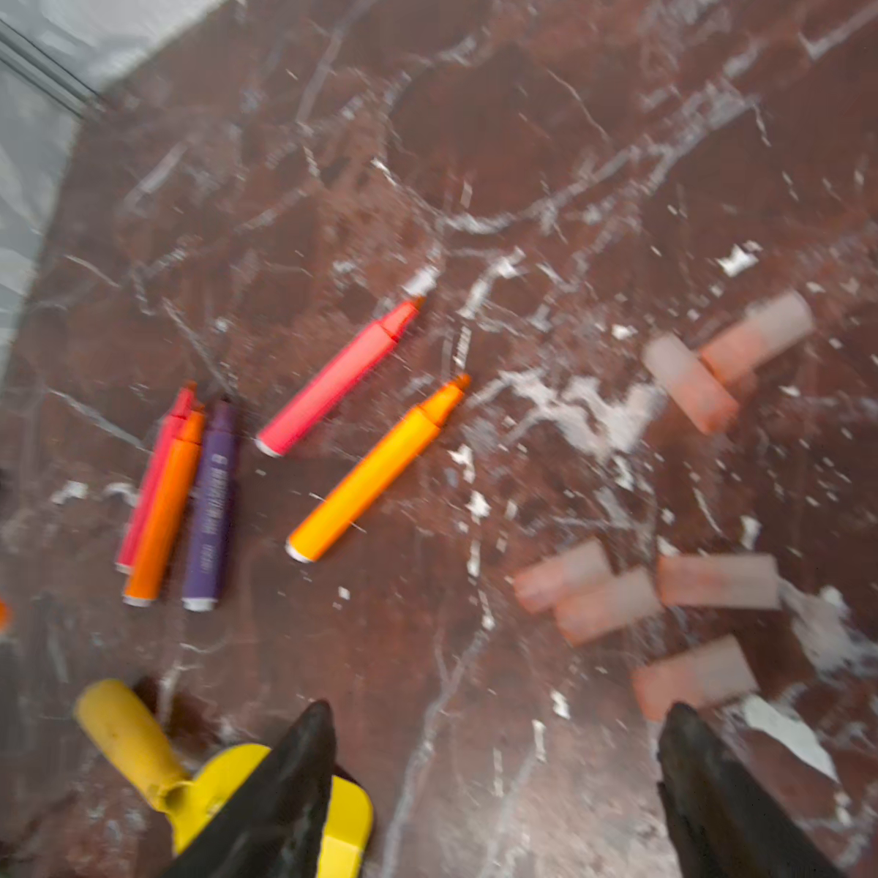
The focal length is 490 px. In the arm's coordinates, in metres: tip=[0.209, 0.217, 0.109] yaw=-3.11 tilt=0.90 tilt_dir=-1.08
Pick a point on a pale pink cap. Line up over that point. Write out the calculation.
Pale pink cap: at (707, 674)
Where the gripper would land: (622, 670)
Error right in the image: about 0.029 m
Error up in the image: about 0.000 m
Image right, in the arm's axes = (cos(yaw), sin(yaw)) = (cos(-3.11), sin(-3.11)) = (-1.000, -0.032)
Image up, in the arm's axes = (-sin(yaw), cos(yaw)) = (0.032, -1.000)
Move = error right * image right + error up * image up = 0.029 * (-1.000, -0.032) + 0.000 * (0.032, -1.000) = (-0.029, -0.001) m
New position = tip + move = (0.209, 0.217) + (-0.029, -0.001) = (0.180, 0.216) m
Length of the move = sqrt((-0.029)^2 + (-0.001)^2) = 0.029 m
Lined up already (within 0.02 m)? 0.029 >= 0.02, so no
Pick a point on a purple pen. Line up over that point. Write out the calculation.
Purple pen: at (219, 443)
Where the gripper would land: (622, 670)
Error right in the image: about -0.234 m
Error up in the image: about 0.111 m
Image right, in the arm's axes = (cos(yaw), sin(yaw)) = (cos(-3.11), sin(-3.11)) = (-1.000, -0.032)
Image up, in the arm's axes = (-sin(yaw), cos(yaw)) = (0.032, -1.000)
Move = error right * image right + error up * image up = -0.234 * (-1.000, -0.032) + 0.111 * (0.032, -1.000) = (0.238, -0.104) m
New position = tip + move = (0.209, 0.217) + (0.238, -0.104) = (0.447, 0.113) m
Length of the move = sqrt(0.238^2 + (-0.104)^2) = 0.260 m
Lined up already (within 0.02 m)? 0.260 >= 0.02, so no
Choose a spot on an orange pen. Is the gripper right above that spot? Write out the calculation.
Orange pen: at (175, 483)
Where the gripper would land: (622, 670)
Error right in the image: about -0.273 m
Error up in the image: about 0.093 m
Image right, in the arm's axes = (cos(yaw), sin(yaw)) = (cos(-3.11), sin(-3.11)) = (-1.000, -0.032)
Image up, in the arm's axes = (-sin(yaw), cos(yaw)) = (0.032, -1.000)
Move = error right * image right + error up * image up = -0.273 * (-1.000, -0.032) + 0.093 * (0.032, -1.000) = (0.276, -0.084) m
New position = tip + move = (0.209, 0.217) + (0.276, -0.084) = (0.485, 0.133) m
Length of the move = sqrt(0.276^2 + (-0.084)^2) = 0.288 m
Lined up (within 0.02 m)? 0.288 >= 0.02, so no
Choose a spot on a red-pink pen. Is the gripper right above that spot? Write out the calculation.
Red-pink pen: at (375, 342)
Where the gripper would land: (622, 670)
Error right in the image: about -0.115 m
Error up in the image: about 0.147 m
Image right, in the arm's axes = (cos(yaw), sin(yaw)) = (cos(-3.11), sin(-3.11)) = (-1.000, -0.032)
Image up, in the arm's axes = (-sin(yaw), cos(yaw)) = (0.032, -1.000)
Move = error right * image right + error up * image up = -0.115 * (-1.000, -0.032) + 0.147 * (0.032, -1.000) = (0.120, -0.143) m
New position = tip + move = (0.209, 0.217) + (0.120, -0.143) = (0.329, 0.074) m
Length of the move = sqrt(0.120^2 + (-0.143)^2) = 0.187 m
Lined up (within 0.02 m)? 0.187 >= 0.02, so no
